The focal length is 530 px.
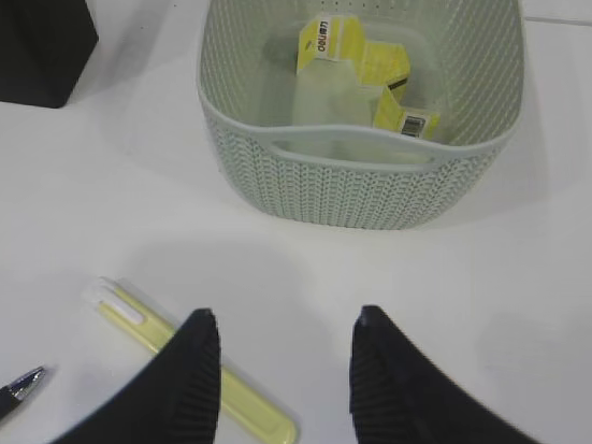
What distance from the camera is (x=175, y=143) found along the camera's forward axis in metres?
0.34

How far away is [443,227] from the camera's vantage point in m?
0.31

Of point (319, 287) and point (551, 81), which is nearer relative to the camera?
point (319, 287)

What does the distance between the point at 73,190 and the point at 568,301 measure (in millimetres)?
287

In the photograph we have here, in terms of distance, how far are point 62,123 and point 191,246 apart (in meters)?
0.13

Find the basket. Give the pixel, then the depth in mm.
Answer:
[361, 178], 243 mm

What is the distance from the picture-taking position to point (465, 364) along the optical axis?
10.46 inches

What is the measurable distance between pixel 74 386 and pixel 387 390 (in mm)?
216

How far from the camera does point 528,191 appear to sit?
322mm

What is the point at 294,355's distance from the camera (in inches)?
10.53

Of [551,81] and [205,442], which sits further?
[551,81]

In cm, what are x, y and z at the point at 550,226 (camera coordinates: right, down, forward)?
(14.7, 0.2, 30.9)

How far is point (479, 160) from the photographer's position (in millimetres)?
231

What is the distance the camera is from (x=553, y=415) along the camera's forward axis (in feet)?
0.83

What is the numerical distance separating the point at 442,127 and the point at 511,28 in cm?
7.8

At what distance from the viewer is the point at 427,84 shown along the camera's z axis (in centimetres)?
36.4

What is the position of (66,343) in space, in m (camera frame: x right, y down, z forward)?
(-0.117, 0.062, 0.269)

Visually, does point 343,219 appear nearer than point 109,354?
No
